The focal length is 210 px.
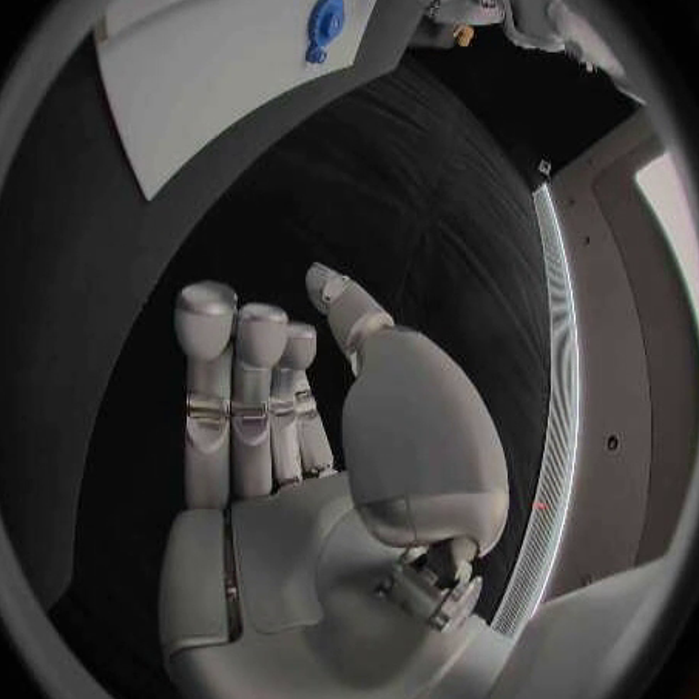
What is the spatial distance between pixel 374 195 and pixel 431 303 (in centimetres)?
43.0

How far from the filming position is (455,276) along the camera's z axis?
0.929 m

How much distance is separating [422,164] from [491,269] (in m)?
0.640

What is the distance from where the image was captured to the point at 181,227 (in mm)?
155

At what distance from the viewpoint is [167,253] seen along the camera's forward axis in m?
0.153

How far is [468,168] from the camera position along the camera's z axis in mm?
1092

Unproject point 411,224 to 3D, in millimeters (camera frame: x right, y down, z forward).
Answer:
(273, -436, 827)

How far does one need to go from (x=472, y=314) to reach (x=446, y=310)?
0.700 feet

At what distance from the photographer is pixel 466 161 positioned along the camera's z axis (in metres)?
1.101

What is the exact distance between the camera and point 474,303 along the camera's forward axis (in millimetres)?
976

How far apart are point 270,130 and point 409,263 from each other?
70.2 cm

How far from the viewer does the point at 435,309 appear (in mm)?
853

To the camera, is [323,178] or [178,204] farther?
[323,178]

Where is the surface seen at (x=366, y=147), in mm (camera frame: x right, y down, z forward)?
(86, -723, 764)

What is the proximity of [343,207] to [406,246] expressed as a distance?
0.955 feet

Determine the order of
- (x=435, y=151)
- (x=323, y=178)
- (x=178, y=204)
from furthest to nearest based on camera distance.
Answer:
(x=435, y=151) → (x=323, y=178) → (x=178, y=204)

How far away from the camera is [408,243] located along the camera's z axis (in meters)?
0.811

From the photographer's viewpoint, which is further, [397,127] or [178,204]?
[397,127]

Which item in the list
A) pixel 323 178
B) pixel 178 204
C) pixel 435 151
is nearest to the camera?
pixel 178 204

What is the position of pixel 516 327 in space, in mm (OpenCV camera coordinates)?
(1137, -122, 1158)

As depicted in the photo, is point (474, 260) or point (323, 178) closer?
point (323, 178)

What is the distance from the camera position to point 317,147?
66.7 cm

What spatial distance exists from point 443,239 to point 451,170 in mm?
478
